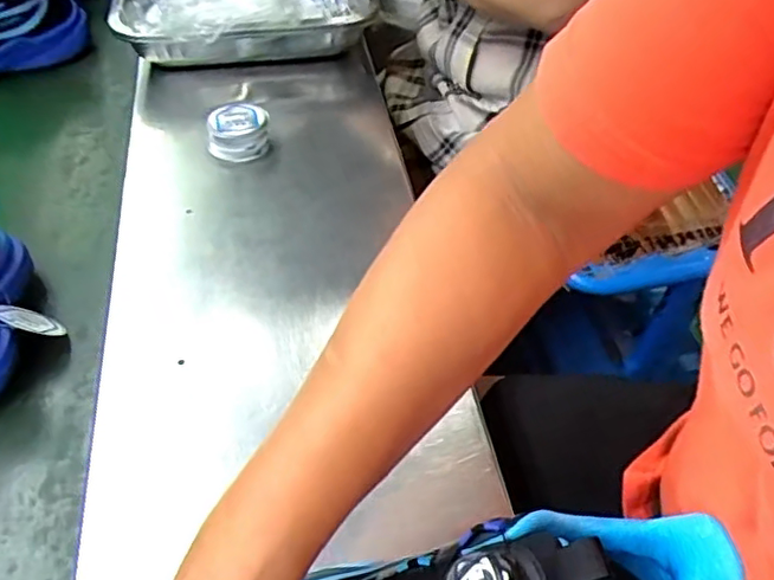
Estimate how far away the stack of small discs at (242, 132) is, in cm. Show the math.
Opposite edges: (207, 131), (268, 131)
Real span ≈ 5.3 cm
Apparent span = 268 - 207 = 61 px
Focal length ≈ 670 px
Distance from the camera = focal length × real span / apparent span = 670 × 5.3 / 61 = 58.2 cm
